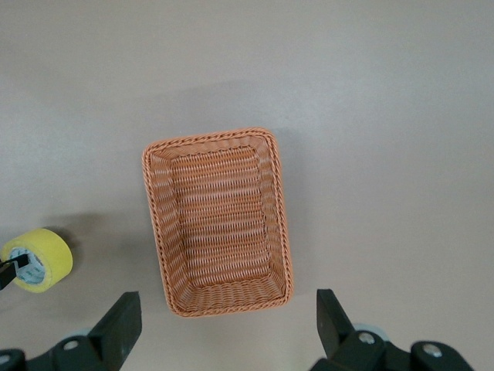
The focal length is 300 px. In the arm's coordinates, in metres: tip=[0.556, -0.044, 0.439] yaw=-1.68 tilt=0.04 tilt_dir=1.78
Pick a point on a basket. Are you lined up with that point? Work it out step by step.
Basket: pixel (213, 185)
Where the gripper would land: (250, 188)
Gap right in the picture ≈ -0.073 m
Gap up in the picture ≈ 0.008 m
Picture right, in the arm's axes = (cos(yaw), sin(yaw)) = (cos(-1.68), sin(-1.68)) = (-0.109, -0.994)
Picture up, in the arm's axes = (-sin(yaw), cos(yaw)) = (0.994, -0.109)
Move = gap right * picture right + gap up * picture up = -0.073 * (-0.109, -0.994) + 0.008 * (0.994, -0.109) = (0.016, 0.072) m
Target = tip + move = (0.556, -0.044) + (0.016, 0.072) = (0.572, 0.028) m
Length of the move = sqrt(0.016^2 + 0.072^2) = 0.074 m
Lined up (within 0.02 m)? 0.074 >= 0.02, so no
